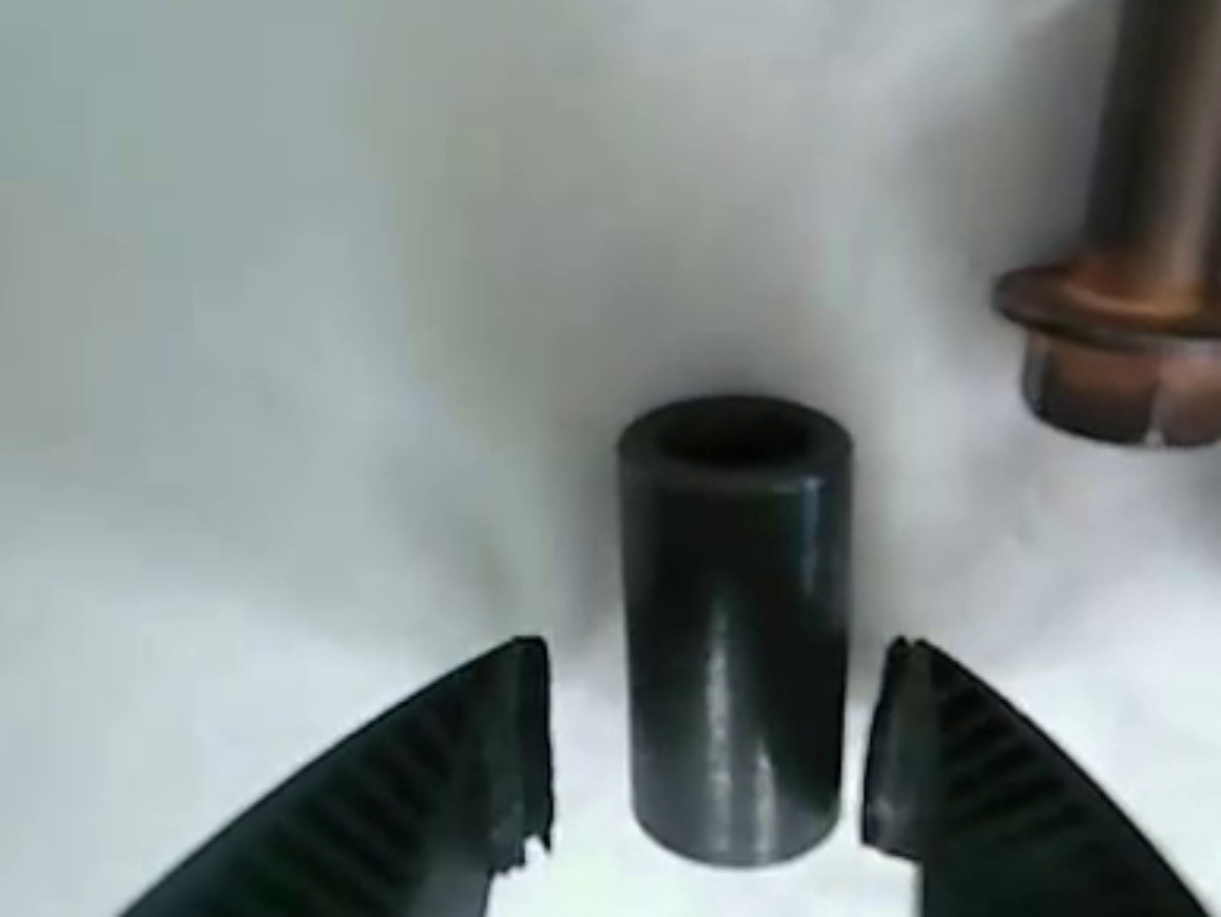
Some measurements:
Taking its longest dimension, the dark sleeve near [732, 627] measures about 4.2cm.
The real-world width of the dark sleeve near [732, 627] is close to 1.9cm.
